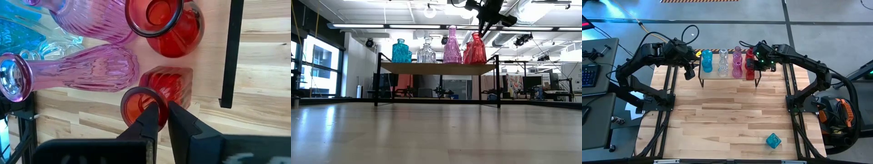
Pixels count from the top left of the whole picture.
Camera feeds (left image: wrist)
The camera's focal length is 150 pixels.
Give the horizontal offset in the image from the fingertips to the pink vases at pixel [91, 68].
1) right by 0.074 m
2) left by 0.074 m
2
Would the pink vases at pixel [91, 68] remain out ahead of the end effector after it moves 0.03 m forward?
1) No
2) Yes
2
